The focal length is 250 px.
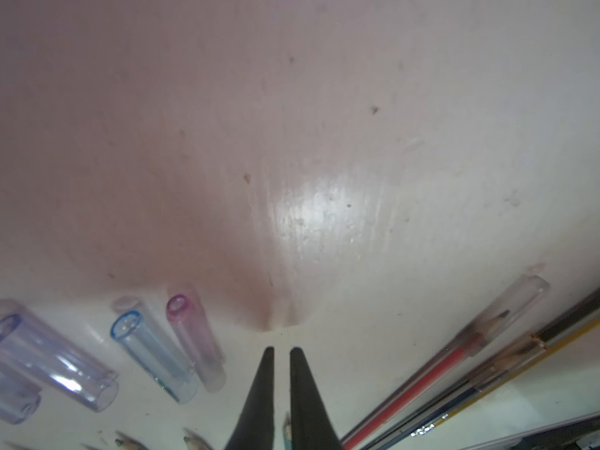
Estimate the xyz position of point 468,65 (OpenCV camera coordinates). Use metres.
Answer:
(0.040, -0.036, 0.063)

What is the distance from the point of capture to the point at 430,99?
6.5cm

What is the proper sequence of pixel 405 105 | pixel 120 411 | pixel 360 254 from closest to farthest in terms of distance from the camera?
pixel 405 105 < pixel 360 254 < pixel 120 411

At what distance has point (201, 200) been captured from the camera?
66 millimetres

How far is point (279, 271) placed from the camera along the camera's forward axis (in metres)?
0.086

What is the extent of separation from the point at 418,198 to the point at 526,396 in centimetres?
25.7

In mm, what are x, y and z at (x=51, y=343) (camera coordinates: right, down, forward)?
(-84, 37, 79)

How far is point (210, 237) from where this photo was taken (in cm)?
7.2

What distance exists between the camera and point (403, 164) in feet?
0.243

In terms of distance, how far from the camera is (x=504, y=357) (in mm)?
165

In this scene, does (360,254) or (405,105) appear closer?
(405,105)

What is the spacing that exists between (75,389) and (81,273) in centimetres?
5.2

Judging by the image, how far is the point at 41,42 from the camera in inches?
1.65

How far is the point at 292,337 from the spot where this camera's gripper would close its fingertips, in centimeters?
1.4

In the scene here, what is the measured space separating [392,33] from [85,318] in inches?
4.53

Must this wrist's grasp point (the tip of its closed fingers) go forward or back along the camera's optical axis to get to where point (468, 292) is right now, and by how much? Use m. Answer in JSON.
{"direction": "forward", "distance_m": 0.023}

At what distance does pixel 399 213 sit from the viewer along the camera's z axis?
0.275ft

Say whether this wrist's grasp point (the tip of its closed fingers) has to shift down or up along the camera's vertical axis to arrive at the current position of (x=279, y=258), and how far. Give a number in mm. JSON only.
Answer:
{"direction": "up", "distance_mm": 39}

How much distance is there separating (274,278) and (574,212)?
11.6 cm

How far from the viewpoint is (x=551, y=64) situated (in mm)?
68

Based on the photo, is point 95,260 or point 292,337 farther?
point 292,337

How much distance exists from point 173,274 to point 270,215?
0.036 metres

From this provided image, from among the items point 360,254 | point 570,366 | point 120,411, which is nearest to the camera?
point 360,254

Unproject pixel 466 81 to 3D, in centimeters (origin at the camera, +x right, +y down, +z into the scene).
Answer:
(4.1, -3.3, 6.5)

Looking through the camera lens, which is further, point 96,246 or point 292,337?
point 292,337

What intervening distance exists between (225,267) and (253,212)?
0.070 feet

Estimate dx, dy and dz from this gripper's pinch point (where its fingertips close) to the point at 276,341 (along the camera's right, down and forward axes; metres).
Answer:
(-0.004, -0.002, 0.012)
